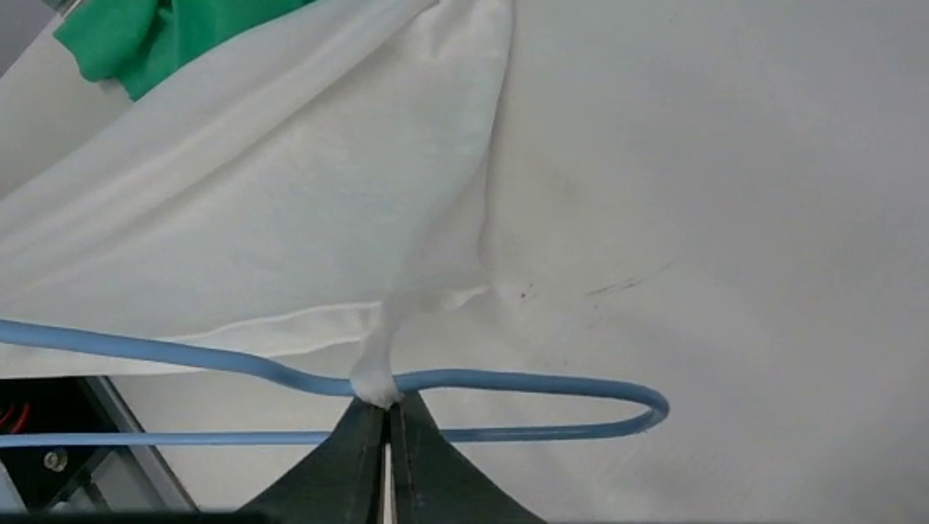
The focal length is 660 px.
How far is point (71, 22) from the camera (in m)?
0.46
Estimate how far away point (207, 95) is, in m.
0.35
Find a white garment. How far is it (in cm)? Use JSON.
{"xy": [283, 187], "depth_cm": 36.5}
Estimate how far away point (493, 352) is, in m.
0.32
